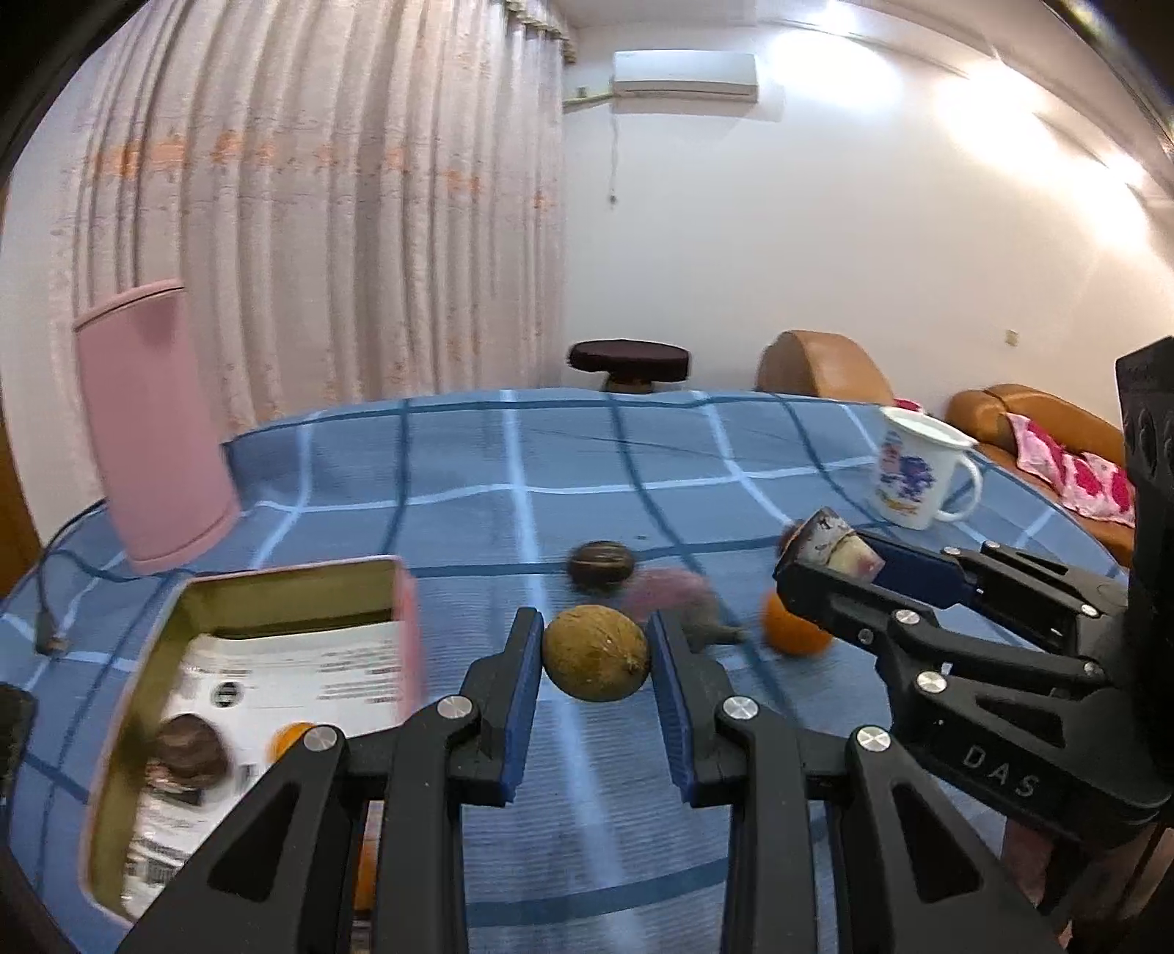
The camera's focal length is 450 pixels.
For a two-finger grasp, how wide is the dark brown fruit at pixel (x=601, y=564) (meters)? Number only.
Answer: 0.04
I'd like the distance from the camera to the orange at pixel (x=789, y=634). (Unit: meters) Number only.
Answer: 0.21
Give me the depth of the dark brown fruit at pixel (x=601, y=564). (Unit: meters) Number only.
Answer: 0.26
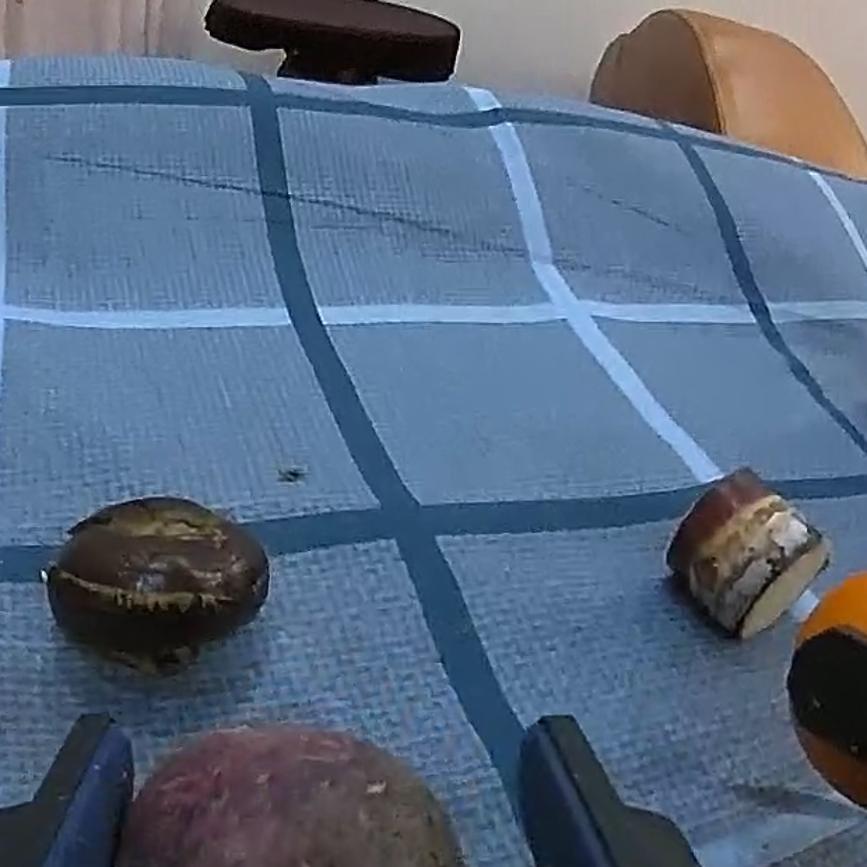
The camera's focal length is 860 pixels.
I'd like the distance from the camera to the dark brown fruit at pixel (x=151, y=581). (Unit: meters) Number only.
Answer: 0.16
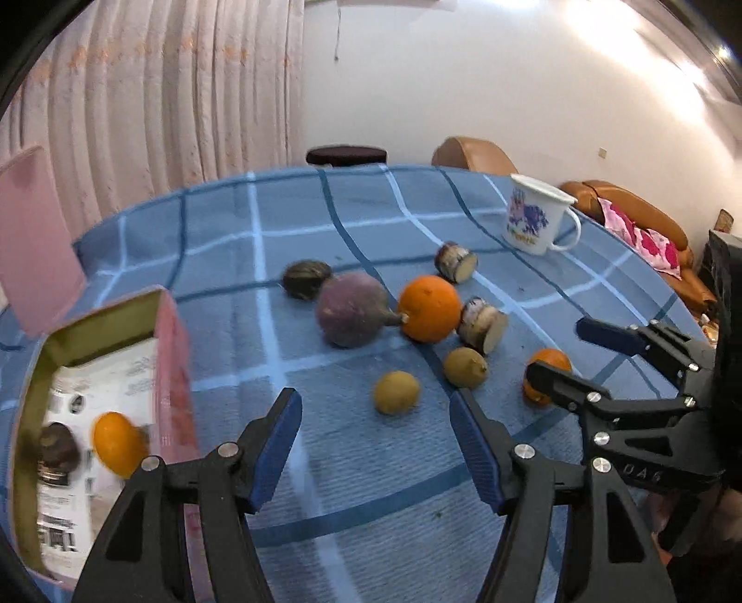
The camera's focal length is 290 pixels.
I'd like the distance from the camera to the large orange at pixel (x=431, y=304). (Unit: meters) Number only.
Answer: 0.19
